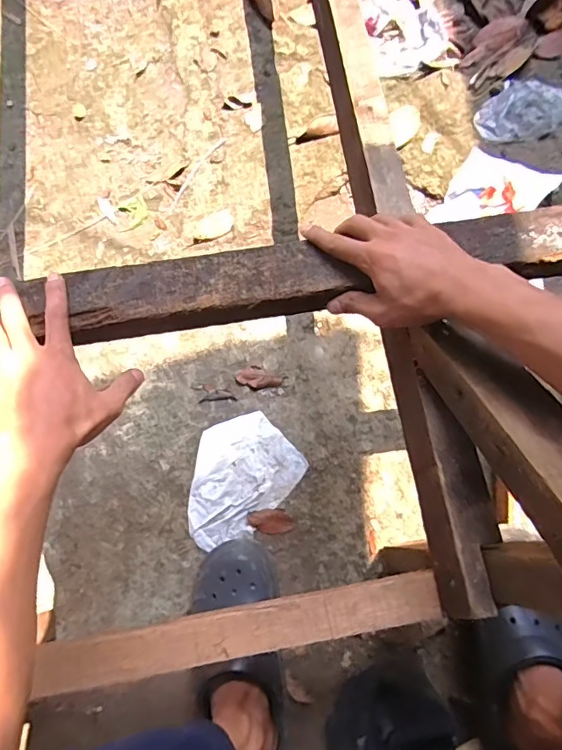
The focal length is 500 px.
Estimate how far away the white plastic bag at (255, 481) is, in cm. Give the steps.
Opposite edges: (190, 535), (288, 439)
Real span ~ 20.7 cm
Apparent span = sqrt((288 - 190)**2 + (535 - 439)**2) = 137 px
Depth = focal length * real span / apparent span = 500 * 20.7 / 137 = 75.5 cm
